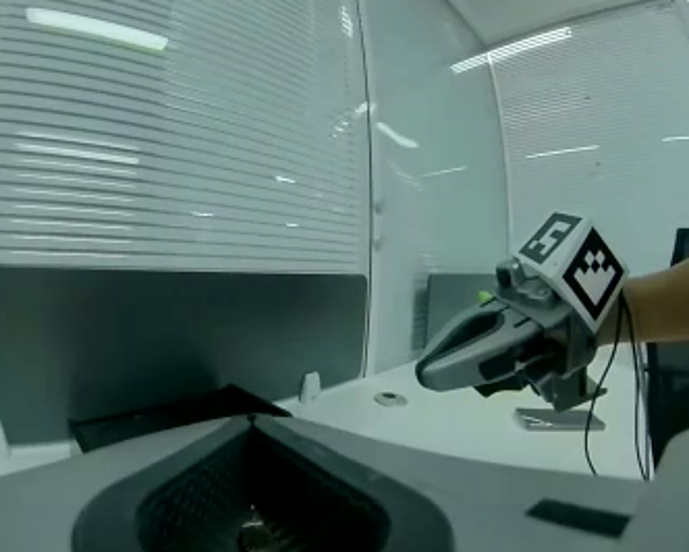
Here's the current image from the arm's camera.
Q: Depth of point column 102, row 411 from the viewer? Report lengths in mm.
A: 321
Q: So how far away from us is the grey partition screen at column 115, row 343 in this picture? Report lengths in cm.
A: 33.2
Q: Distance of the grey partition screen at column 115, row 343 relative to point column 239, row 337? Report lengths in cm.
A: 19.8
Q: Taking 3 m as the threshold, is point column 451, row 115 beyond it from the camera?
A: no
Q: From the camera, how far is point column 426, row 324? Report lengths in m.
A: 0.988
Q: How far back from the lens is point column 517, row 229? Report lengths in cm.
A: 175.4
